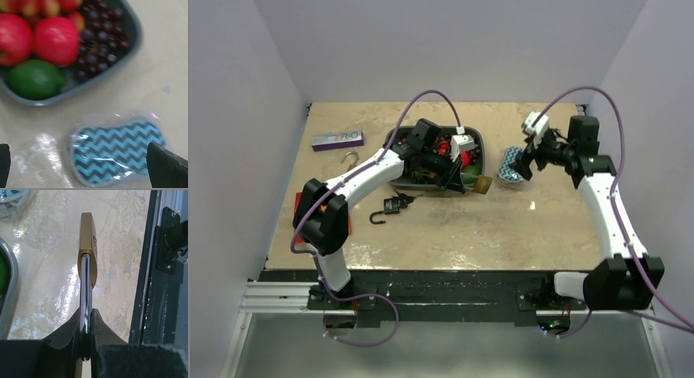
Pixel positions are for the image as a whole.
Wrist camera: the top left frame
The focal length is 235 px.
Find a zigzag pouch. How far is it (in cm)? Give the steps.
Position in the image: (114, 150)
Opposite edges: (70, 160), (164, 144)
Span in the image = √((164 - 70)² + (160 - 144)²) = 95 px
Real span ≈ 14.6 cm
Depth = focal length · real span / span in the image = 235 · 14.6 / 95 = 36.1 cm
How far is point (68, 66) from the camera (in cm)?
39.8
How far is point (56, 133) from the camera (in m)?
0.387
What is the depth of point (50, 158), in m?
0.376
